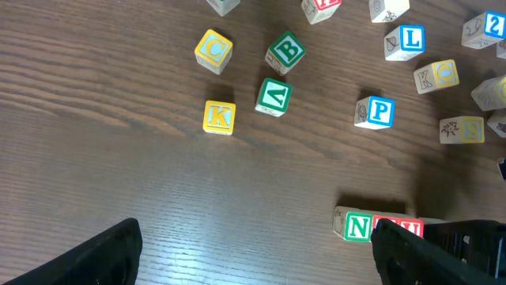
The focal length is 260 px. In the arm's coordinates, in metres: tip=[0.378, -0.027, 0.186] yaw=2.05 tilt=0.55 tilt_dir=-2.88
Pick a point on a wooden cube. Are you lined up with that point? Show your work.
Wooden cube: pixel (436, 76)
Going straight down, the gripper lands at: (230, 186)
Error right in the picture ≈ 0.229 m
Error up in the picture ≈ 0.127 m
Picture right, in the arm's axes = (cos(yaw), sin(yaw)) = (cos(2.05), sin(2.05)) = (-0.461, 0.887)
Picture up, in the arm's axes = (-sin(yaw), cos(yaw)) = (-0.887, -0.461)
Move = error right * picture right + error up * picture up = 0.229 * (-0.461, 0.887) + 0.127 * (-0.887, -0.461) = (-0.218, 0.145) m
Goal = tip + move = (0.378, -0.027) + (-0.218, 0.145) = (0.160, 0.118) m
Length of the move = sqrt((-0.218)^2 + 0.145^2) = 0.262 m
Lined up (within 0.02 m)? 0.262 >= 0.02, so no
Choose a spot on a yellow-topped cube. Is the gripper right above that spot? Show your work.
Yellow-topped cube: pixel (220, 110)
Going straight down, the gripper lands at: (230, 186)
Error right in the picture ≈ -0.014 m
Error up in the picture ≈ 0.078 m
Picture right, in the arm's axes = (cos(yaw), sin(yaw)) = (cos(2.05), sin(2.05)) = (-0.461, 0.887)
Picture up, in the arm's axes = (-sin(yaw), cos(yaw)) = (-0.887, -0.461)
Move = error right * picture right + error up * picture up = -0.014 * (-0.461, 0.887) + 0.078 * (-0.887, -0.461) = (-0.063, -0.048) m
Goal = tip + move = (0.378, -0.027) + (-0.063, -0.048) = (0.315, -0.075) m
Length of the move = sqrt((-0.063)^2 + (-0.048)^2) = 0.079 m
Lined up (within 0.02 m)? 0.079 >= 0.02, so no
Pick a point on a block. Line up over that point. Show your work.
Block: pixel (213, 50)
Going straight down, the gripper lands at: (230, 186)
Error right in the picture ≈ -0.022 m
Error up in the picture ≈ 0.141 m
Picture right, in the arm's axes = (cos(yaw), sin(yaw)) = (cos(2.05), sin(2.05)) = (-0.461, 0.887)
Picture up, in the arm's axes = (-sin(yaw), cos(yaw)) = (-0.887, -0.461)
Move = error right * picture right + error up * picture up = -0.022 * (-0.461, 0.887) + 0.141 * (-0.887, -0.461) = (-0.115, -0.085) m
Goal = tip + move = (0.378, -0.027) + (-0.115, -0.085) = (0.263, -0.112) m
Length of the move = sqrt((-0.115)^2 + (-0.085)^2) = 0.143 m
Lined up before moving (within 0.02 m)? 0.143 >= 0.02, so no
